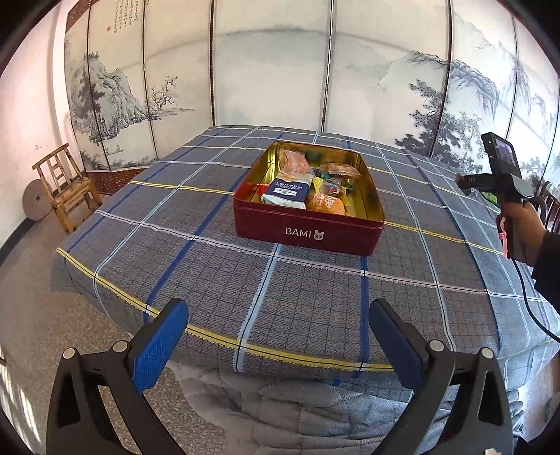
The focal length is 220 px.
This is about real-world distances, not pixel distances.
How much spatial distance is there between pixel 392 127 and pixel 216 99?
2.533 feet

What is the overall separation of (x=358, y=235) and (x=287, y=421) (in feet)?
0.699

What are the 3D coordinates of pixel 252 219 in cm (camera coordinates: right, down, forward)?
(-2.9, -2.1, 24.2)

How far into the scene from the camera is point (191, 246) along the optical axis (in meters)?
0.246

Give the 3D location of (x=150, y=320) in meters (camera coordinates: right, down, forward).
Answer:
(-0.130, 0.084, 0.179)

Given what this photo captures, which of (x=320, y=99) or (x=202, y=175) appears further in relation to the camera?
(x=320, y=99)

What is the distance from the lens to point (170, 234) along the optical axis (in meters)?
0.260

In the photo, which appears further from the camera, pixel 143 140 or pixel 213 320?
pixel 143 140

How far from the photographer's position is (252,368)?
160mm

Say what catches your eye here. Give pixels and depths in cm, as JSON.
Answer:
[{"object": "red tin", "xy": [308, 232], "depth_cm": 23.9}, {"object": "desk", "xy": [209, 273], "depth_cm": 21.8}]

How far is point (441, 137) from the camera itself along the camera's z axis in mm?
659

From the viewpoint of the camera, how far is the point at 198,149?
0.517 m

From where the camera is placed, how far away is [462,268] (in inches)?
9.05

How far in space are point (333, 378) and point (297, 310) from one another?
7.3cm

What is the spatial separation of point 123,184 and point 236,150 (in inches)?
53.70

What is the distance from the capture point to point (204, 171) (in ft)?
1.326

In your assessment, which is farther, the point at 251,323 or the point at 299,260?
the point at 299,260

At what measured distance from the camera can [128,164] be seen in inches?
46.62
